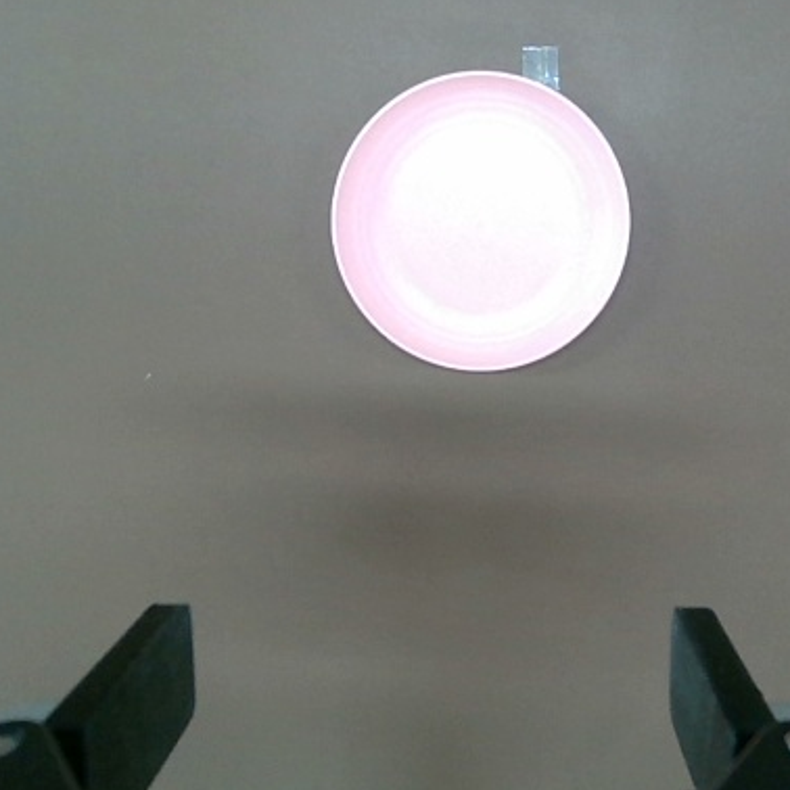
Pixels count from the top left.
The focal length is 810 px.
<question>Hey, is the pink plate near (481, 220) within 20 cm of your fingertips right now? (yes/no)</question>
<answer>No.</answer>
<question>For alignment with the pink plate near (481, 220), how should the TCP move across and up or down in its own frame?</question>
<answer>0.7 cm to the right / 9.4 cm up.</answer>
